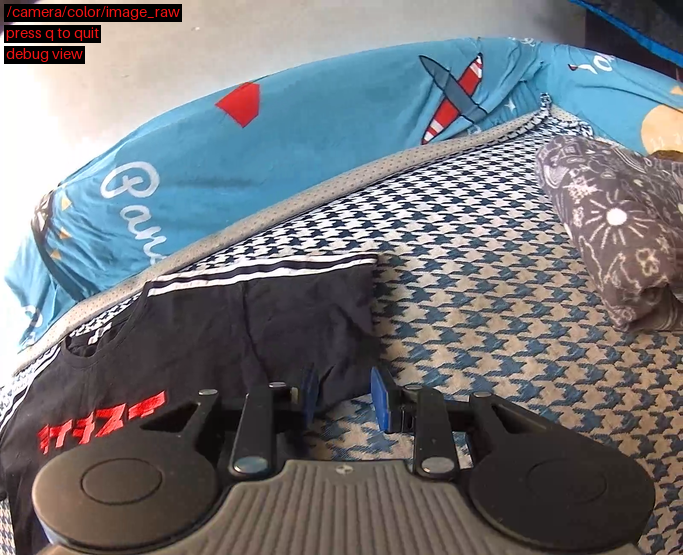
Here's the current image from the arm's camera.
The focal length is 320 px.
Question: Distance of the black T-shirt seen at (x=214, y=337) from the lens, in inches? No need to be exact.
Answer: 10

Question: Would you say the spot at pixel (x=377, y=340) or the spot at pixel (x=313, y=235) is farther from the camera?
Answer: spot at pixel (x=313, y=235)

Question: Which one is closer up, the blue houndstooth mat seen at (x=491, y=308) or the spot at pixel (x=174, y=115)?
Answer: blue houndstooth mat seen at (x=491, y=308)

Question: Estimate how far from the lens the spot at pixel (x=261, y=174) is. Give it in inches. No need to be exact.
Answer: 14

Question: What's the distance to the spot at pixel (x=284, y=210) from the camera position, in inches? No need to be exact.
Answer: 14

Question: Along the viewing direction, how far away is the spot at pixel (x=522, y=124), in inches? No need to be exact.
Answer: 16

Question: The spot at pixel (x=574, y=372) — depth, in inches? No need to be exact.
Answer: 7

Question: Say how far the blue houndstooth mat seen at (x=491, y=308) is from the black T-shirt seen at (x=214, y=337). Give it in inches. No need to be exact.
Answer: 9

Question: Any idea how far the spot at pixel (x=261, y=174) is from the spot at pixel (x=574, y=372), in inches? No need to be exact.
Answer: 15

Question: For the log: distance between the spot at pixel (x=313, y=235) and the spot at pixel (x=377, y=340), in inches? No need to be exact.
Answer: 6

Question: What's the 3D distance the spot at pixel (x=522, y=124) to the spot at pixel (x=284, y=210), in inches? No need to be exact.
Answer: 16

